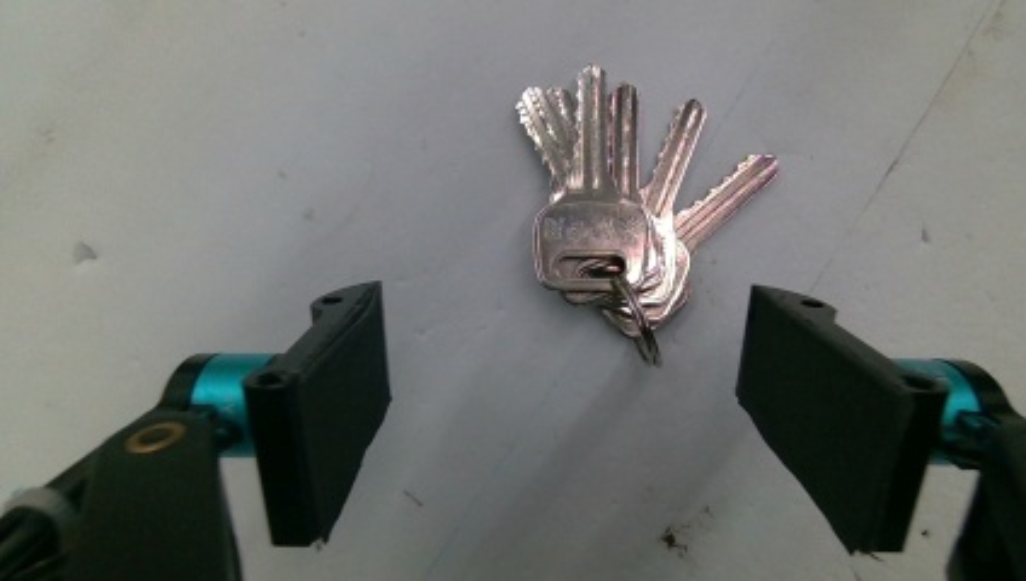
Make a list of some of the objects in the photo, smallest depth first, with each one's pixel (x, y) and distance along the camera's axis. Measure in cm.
- metal key ring: [647, 347], 11.7 cm
- silver metal key: [591, 221], 11.8 cm
- silver metal key: [700, 221], 11.8 cm
- silver metal key: [678, 146], 12.1 cm
- silver metal key: [623, 139], 12.1 cm
- silver metal key: [565, 100], 12.4 cm

